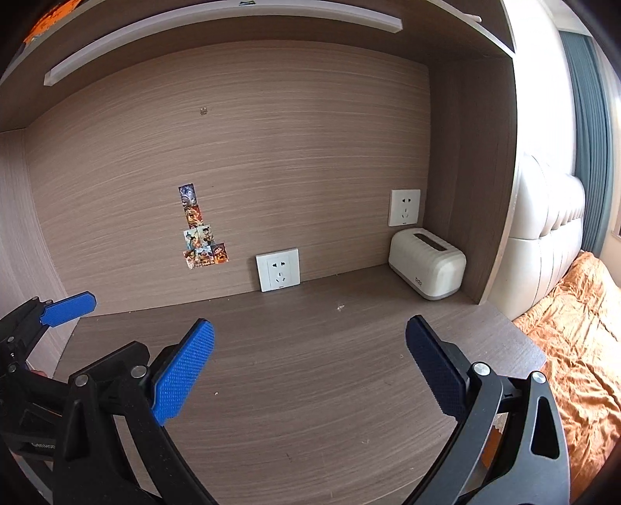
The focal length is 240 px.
How far does the surface at x=336, y=122 lie from the point of view of this shot? A rough figure will do. Tell me briefly.

The depth of the surface at x=336, y=122 is 39 cm.

At what distance from the camera does the surface at x=433, y=433 appear? A rough figure will do. Answer in a sentence.

In this image, the depth of the surface at x=433, y=433 is roughly 20 cm.

What distance is the surface at x=200, y=140 from the camera at? A rough figure will do. Answer in a sentence.

The camera sees the surface at x=200, y=140 at a depth of 33 cm.

Is the surface at x=311, y=399 at a shallower depth than the surface at x=363, y=311? True or false?

true

distance camera the surface at x=324, y=145
A rough figure will do. Answer in a sentence.

The image puts the surface at x=324, y=145 at a depth of 40 cm.

So how far away from us is the surface at x=209, y=195 in this picture? A rough figure will do. Answer in a sentence.

Along the camera's viewing axis, the surface at x=209, y=195 is 38 cm out.

What's the as-the-crow-flies distance from the surface at x=336, y=122 to the surface at x=200, y=140? A rough figure will do. Answer in a sentence.

The real-world distance between the surface at x=336, y=122 and the surface at x=200, y=140 is approximately 24 cm.

